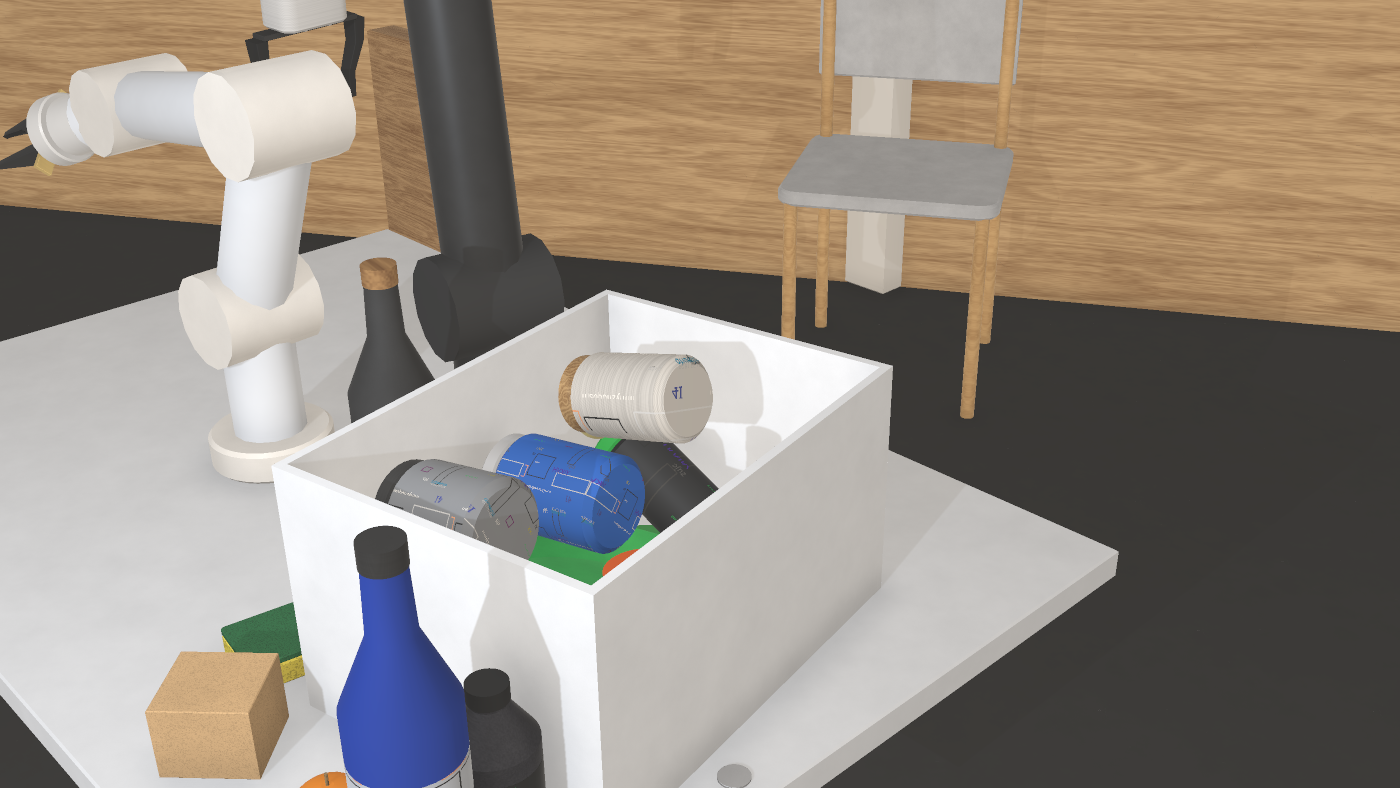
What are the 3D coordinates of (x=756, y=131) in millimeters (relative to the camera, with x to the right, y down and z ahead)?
(138, -641, 3580)

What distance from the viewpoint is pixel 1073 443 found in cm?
292.4

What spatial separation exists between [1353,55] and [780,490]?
2.581m

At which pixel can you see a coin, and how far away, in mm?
[734, 776], 1091 mm

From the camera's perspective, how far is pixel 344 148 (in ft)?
4.390

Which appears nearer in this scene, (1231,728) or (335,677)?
(335,677)

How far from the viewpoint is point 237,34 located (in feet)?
12.581

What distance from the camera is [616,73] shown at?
3608 millimetres

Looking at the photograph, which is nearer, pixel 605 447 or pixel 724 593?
pixel 724 593

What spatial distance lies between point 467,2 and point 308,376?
0.584 m

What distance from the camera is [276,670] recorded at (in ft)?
3.701

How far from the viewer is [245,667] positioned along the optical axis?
1116 millimetres

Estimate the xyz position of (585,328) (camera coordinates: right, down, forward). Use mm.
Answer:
(-105, -60, 1342)

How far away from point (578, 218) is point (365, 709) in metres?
3.030

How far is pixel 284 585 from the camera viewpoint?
4.350 ft

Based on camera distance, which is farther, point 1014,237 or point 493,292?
point 1014,237

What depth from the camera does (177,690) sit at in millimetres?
1092

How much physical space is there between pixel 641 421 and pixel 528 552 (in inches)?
6.15
